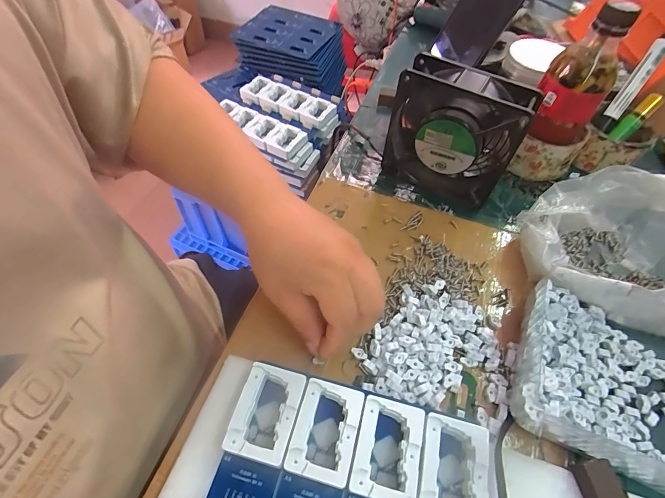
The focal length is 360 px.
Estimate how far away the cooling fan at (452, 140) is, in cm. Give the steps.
Opposite edges: (393, 98), (520, 145)
Real span ≈ 13.5 cm
Span in pixels = √((520 - 393)² + (145 - 98)²) = 135 px
Distance from the camera = focal length × real span / span in pixels = 360 × 13.5 / 135 = 36.0 cm
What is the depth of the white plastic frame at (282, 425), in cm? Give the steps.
Opposite edges: (277, 367), (248, 459)
Real span ≈ 6.5 cm
Span in pixels = √((277 - 248)² + (459 - 367)²) = 96 px
Distance from the camera = focal length × real span / span in pixels = 360 × 6.5 / 96 = 24.4 cm
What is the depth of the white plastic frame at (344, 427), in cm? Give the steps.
Opposite edges: (341, 385), (312, 481)
Real span ≈ 6.6 cm
Span in pixels = √((341 - 312)² + (481 - 385)²) = 100 px
Distance from the camera = focal length × real span / span in pixels = 360 × 6.6 / 100 = 23.8 cm
